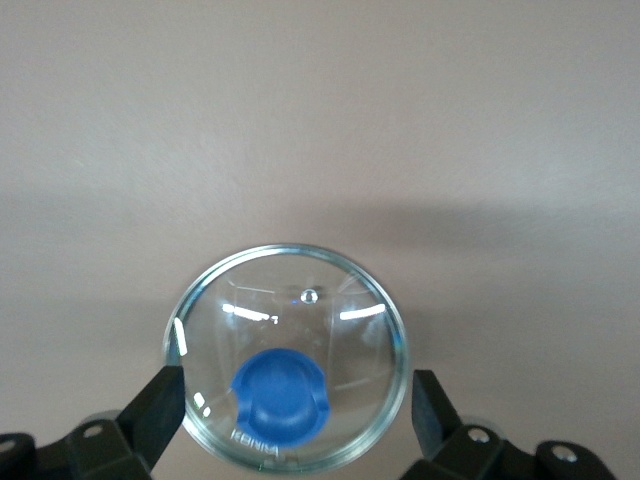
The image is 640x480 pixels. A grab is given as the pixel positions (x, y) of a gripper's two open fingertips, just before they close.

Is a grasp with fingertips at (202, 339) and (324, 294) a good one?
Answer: No

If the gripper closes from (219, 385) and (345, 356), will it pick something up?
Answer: Yes

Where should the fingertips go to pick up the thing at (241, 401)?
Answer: [[220, 369], [344, 387]]

